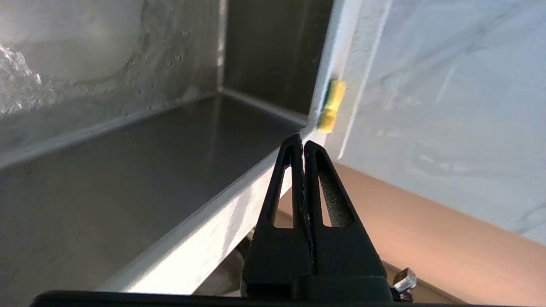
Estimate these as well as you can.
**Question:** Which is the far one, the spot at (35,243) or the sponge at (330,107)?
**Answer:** The sponge at (330,107) is farther.

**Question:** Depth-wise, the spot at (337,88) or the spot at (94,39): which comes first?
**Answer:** The spot at (94,39), it seems.

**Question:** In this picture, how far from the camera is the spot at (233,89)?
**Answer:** About 55.9 cm.

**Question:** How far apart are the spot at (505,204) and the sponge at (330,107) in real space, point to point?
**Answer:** Just about 39.3 cm.

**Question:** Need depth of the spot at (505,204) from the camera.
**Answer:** Depth: 53.8 cm.

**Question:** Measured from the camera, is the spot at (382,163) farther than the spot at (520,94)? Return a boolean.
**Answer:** True

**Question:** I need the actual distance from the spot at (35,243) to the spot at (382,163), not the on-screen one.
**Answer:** The distance is about 59.9 cm.

